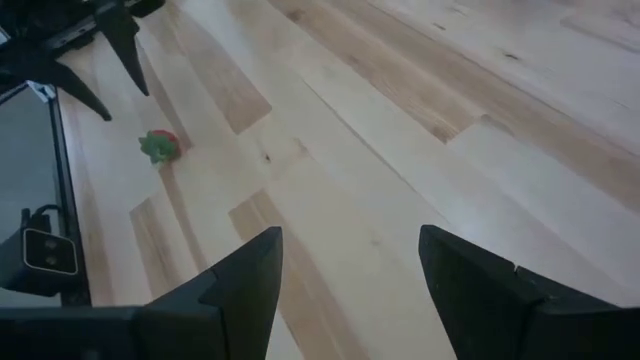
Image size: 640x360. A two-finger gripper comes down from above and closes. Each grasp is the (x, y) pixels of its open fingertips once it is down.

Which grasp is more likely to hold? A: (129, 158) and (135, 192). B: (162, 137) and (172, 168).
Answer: B

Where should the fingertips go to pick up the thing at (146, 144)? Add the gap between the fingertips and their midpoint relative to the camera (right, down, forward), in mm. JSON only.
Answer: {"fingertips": [[157, 174], [182, 129]], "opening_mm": 56, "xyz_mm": [-157, -31, 337]}

